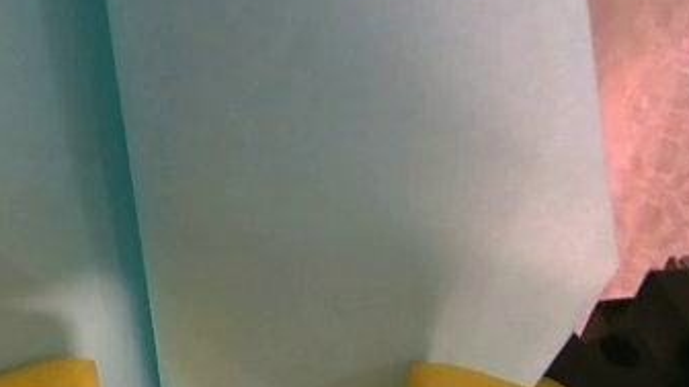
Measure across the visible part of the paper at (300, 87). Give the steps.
Physical span ≈ 5.1 cm
Endpoints: (125, 112), (592, 46)
Span in the image = sqrt((592 - 125)^2 + (112 - 46)^2) = 472 px
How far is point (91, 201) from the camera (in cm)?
9.1
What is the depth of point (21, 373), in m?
0.084
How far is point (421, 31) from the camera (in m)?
0.081
